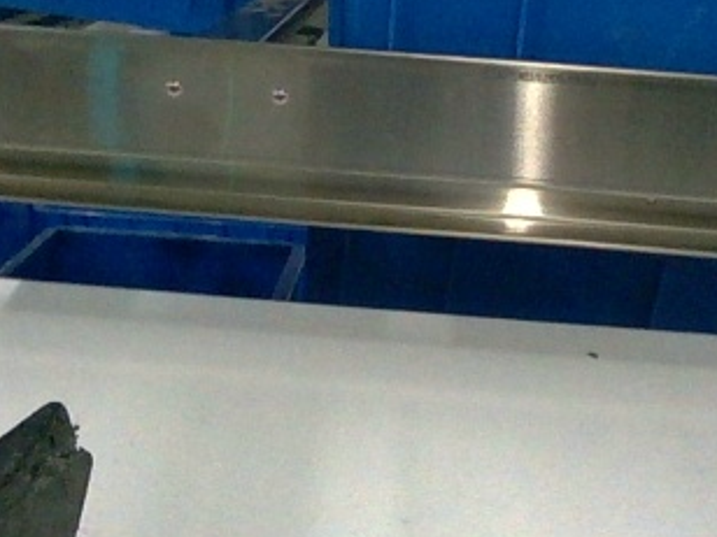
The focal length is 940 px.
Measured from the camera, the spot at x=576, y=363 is 563 mm away.
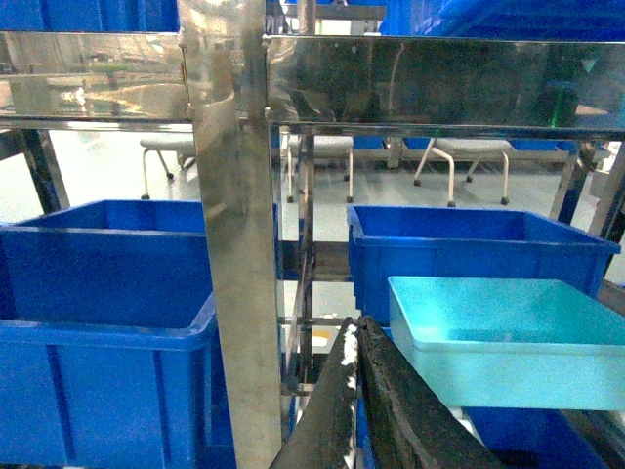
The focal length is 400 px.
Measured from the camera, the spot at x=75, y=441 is 399 mm away.
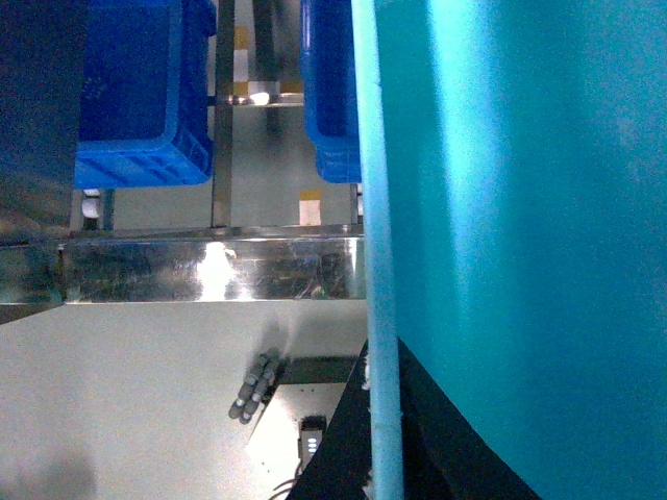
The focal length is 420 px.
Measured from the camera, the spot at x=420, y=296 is 157 mm away.
